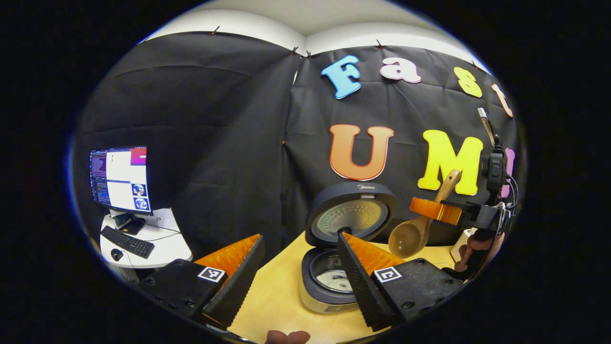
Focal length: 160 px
> Is the surface at (404, 144) nearer the camera than the surface at (364, 123), or is it the reverse?
The surface at (404, 144)
> How much is the distance from the surface at (430, 197) to the surface at (374, 156)? Roughly is fine.
34 centimetres
> depth check: the surface at (374, 156) vs the surface at (224, 237), which is farther
The surface at (224, 237)
> Which is nearest the camera out of the surface at (235, 69) and the surface at (430, 197)?
The surface at (430, 197)
> Range to the surface at (406, 85)? Roughly is fine.
49 centimetres
> The surface at (235, 69) from the surface at (224, 237), distance? Roughly is fine.
114 centimetres
> Could you tell me how far apart the surface at (404, 144) and the surface at (406, 85) really are? Roughly is fine.
36 centimetres
